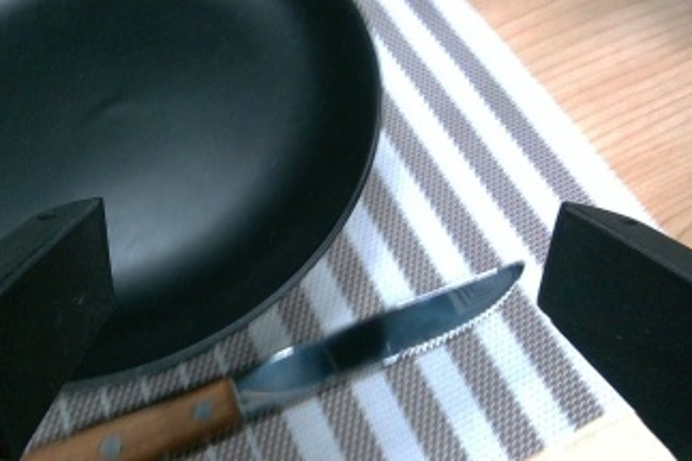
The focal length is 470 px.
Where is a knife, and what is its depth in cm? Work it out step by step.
Location: (309, 369)
Edge pixels: (272, 359), (289, 401)
Span in pixels = sqrt((289 - 272)^2 + (401 - 359)^2) = 45 px
Physical span: about 1.3 cm
Distance from the camera = focal length * physical span / span in pixels = 470 * 1.3 / 45 = 13.6 cm
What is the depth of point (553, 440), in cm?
13.9
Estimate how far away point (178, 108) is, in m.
0.189
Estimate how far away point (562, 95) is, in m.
0.193
